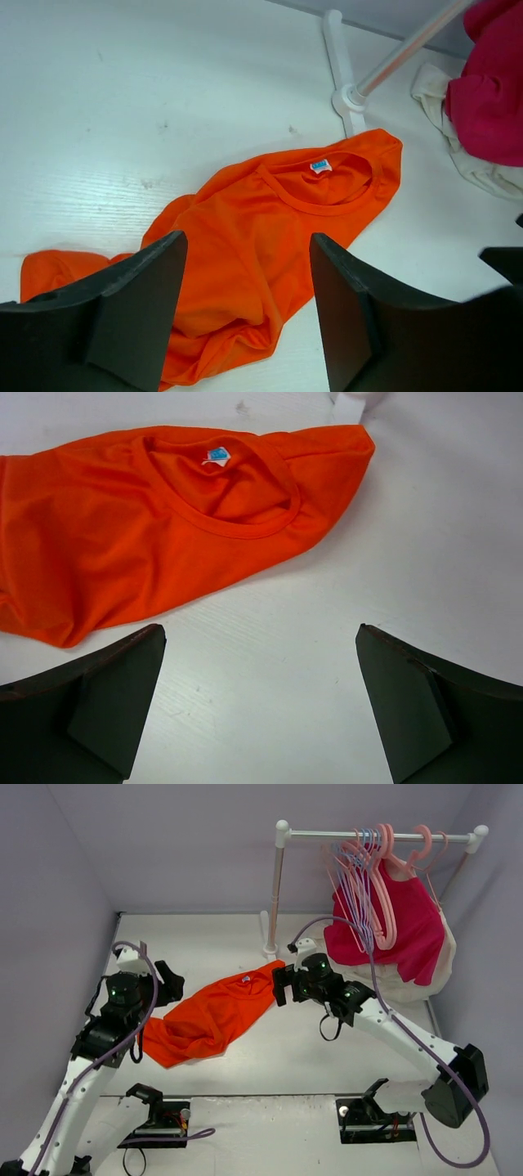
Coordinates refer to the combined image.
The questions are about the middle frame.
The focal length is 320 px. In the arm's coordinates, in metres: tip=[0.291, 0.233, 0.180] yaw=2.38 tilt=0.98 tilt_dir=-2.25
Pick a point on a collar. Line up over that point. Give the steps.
Collar: at (245, 527)
Where the gripper would land: (283, 628)
Gap right in the image ≈ -0.034 m
Gap up in the image ≈ 0.097 m
Image right, in the arm's axes = (cos(yaw), sin(yaw)) = (cos(2.38), sin(2.38)) = (-0.724, 0.690)
Image up, in the arm's axes = (-sin(yaw), cos(yaw)) = (-0.690, -0.724)
Move = gap right × image right + gap up × image up = -0.034 × (-0.724, 0.690) + 0.097 × (-0.690, -0.724) = (-0.042, -0.094) m
Goal = tip + move = (0.291, 0.233) + (-0.042, -0.094) = (0.249, 0.139) m
Distance to move = √((-0.042)² + (-0.094)²) = 0.103 m
Lined up before moving (within 0.02 m)? 0.103 ≥ 0.02, so no
